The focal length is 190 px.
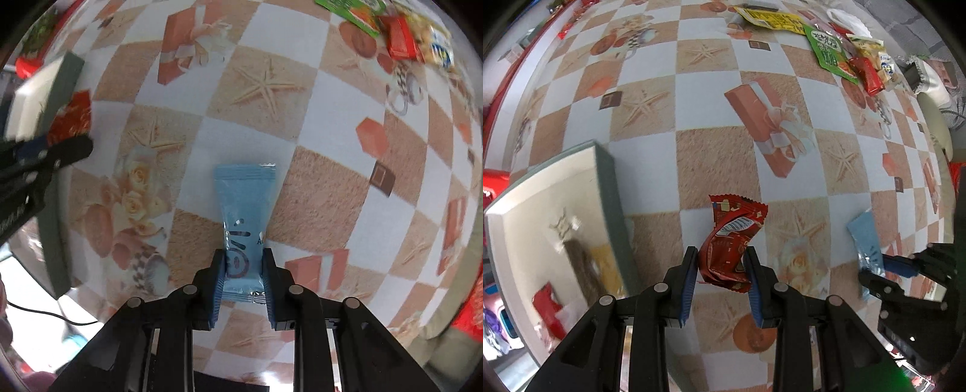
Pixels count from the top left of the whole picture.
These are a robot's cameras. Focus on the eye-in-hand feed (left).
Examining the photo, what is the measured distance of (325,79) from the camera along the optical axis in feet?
0.357

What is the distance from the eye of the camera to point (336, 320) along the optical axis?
0.063 m

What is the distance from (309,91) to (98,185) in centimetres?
18.8

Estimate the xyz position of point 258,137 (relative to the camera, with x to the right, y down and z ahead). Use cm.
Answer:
(1.0, -4.7, 11.9)

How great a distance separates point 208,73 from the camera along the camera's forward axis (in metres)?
0.110

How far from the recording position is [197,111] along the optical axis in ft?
0.382

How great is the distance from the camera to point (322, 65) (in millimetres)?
106

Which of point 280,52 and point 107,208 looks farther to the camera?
point 107,208

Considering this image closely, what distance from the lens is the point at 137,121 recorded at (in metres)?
0.118

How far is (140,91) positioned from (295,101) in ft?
0.398

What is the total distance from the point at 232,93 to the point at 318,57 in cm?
8.0

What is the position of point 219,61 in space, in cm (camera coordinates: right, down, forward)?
(-1.8, -10.9, 10.8)

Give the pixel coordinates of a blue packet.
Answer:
(244, 207)

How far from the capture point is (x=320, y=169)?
122 mm

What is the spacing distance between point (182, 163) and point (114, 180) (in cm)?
6.4

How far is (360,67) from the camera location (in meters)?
0.103

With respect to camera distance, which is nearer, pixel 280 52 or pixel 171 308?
pixel 171 308
